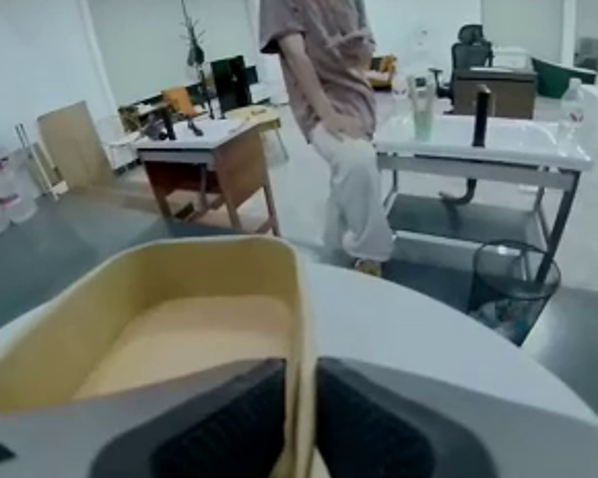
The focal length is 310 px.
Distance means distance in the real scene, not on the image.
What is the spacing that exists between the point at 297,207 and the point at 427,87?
1475 millimetres

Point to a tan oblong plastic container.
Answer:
[163, 340]

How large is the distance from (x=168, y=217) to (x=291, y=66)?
4.135 feet

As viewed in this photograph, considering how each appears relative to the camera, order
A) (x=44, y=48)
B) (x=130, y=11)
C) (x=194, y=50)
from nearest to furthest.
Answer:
(x=44, y=48) < (x=130, y=11) < (x=194, y=50)

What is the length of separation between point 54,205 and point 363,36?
2819 millimetres

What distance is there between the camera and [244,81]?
4.710m

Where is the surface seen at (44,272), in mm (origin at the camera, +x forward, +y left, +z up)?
(1498, 1442, -225)

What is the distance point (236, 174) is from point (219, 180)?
11.9 centimetres

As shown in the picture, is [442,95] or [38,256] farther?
[442,95]

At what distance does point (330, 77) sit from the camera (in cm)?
101.6

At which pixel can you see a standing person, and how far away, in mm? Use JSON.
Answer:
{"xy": [328, 64], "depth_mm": 992}

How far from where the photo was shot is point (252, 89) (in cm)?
542.3

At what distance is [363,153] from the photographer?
892 millimetres

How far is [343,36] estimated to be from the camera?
97.4 cm

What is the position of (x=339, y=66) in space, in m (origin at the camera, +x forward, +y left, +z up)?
(0.998, -0.144, 0.606)

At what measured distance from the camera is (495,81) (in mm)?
2408

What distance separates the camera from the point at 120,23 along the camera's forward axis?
3.034m

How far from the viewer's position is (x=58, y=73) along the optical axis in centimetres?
254.1

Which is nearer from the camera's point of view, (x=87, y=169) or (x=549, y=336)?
(x=549, y=336)
